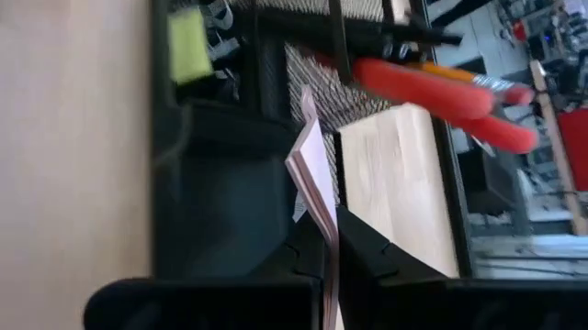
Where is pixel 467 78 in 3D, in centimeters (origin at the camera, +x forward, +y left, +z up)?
(10.3, -6.0, 3.0)

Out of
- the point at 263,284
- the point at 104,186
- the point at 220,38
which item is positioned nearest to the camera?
the point at 263,284

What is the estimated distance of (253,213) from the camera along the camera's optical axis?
193 mm

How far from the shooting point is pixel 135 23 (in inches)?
6.63

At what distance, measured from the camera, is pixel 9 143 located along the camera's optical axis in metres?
0.123

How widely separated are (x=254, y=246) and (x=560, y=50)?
3.627 m

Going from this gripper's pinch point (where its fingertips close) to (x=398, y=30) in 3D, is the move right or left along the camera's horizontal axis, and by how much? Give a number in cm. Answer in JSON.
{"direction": "right", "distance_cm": 3.7}

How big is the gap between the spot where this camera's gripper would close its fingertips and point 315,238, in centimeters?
3.3

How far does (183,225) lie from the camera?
0.161m

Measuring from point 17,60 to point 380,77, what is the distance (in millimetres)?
157

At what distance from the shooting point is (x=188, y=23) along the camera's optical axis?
16.3 cm

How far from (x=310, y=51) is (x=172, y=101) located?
0.076m

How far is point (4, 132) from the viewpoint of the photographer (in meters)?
0.122

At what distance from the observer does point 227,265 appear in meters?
0.174

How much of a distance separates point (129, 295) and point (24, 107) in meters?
0.142

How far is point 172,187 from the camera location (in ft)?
0.525

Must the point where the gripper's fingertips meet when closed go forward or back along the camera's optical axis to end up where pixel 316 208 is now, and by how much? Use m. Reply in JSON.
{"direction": "back", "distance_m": 0.032}

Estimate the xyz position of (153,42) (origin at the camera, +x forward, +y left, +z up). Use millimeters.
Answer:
(170, 82, 71)

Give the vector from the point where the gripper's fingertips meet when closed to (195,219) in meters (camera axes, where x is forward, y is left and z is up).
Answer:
(0.056, 0.067, -0.012)

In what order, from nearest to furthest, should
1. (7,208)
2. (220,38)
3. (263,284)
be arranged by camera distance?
(263,284) < (7,208) < (220,38)

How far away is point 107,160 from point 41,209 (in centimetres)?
3.3

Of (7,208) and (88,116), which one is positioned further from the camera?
(88,116)

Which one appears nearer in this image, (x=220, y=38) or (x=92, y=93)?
(x=92, y=93)

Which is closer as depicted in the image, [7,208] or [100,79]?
[7,208]

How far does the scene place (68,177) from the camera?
0.134 metres

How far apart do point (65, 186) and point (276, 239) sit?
121 millimetres

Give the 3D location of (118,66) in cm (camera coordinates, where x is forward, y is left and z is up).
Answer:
(15.8, 9.5, 5.3)
